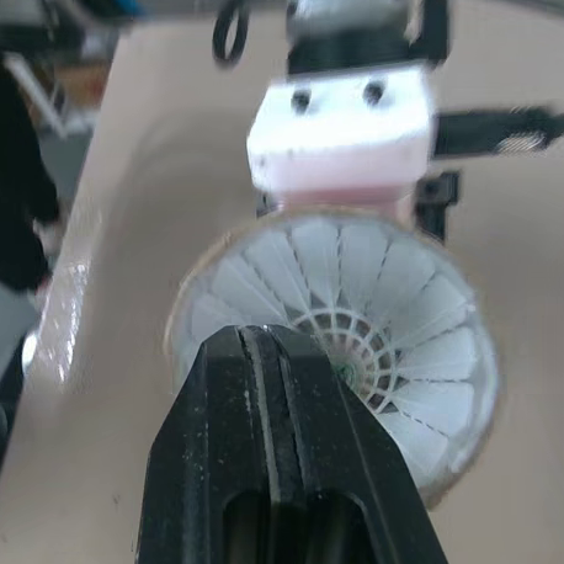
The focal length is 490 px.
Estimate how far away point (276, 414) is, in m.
0.064
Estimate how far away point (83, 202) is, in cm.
34.9
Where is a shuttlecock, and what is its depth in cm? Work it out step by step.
Location: (398, 309)
Edges: (193, 268), (495, 398)
Size in the image = sqrt((495 - 193)^2 + (398 - 268)^2) = 329 px
Actual size ≈ 7.2 cm
Distance from the camera = focal length * actual size / size in the image = 490 * 7.2 / 329 = 10.7 cm
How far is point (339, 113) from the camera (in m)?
0.130
